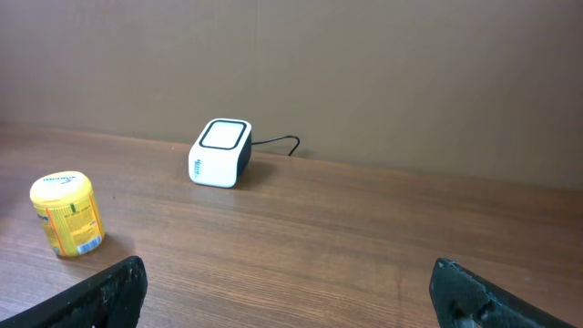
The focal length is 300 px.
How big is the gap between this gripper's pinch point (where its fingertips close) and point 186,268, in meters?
0.292

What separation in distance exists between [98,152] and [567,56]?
907mm

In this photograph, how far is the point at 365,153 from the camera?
0.633 meters

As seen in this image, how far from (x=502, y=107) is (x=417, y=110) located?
0.147 meters

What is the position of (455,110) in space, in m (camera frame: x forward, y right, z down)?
(0.562, 0.318, -0.100)

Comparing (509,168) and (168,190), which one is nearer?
(168,190)

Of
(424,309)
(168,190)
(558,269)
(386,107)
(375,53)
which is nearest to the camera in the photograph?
(424,309)

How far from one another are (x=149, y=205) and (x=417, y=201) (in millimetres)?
441

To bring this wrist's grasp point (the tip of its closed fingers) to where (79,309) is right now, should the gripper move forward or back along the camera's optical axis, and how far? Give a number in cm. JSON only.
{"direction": "back", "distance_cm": 2.8}

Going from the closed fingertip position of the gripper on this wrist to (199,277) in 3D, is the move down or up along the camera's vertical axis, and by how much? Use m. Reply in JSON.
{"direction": "down", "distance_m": 0.095}

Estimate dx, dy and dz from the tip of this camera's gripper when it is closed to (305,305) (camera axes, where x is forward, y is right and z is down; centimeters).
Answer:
(21.1, 1.8, 11.4)

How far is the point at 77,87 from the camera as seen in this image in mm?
715

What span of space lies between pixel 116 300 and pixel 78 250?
0.348 m

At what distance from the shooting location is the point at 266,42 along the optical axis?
0.583 meters

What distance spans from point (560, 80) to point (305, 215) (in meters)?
0.501

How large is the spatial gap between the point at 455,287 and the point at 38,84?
966mm

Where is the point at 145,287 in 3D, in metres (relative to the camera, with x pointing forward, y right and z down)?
(0.097, -0.047, 0.041)

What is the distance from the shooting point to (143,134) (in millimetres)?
731

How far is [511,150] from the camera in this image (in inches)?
22.39

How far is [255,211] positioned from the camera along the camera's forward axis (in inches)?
18.00

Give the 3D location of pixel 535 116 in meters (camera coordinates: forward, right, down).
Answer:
(0.537, 0.452, -0.086)

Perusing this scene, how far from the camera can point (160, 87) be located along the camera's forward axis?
67.1 centimetres

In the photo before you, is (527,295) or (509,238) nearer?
(527,295)

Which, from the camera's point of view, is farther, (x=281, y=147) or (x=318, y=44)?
(x=281, y=147)

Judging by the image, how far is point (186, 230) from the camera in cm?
41.1

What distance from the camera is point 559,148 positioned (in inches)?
21.63

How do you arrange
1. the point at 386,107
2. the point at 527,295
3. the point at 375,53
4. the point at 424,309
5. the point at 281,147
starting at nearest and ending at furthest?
the point at 424,309 < the point at 527,295 < the point at 375,53 < the point at 386,107 < the point at 281,147
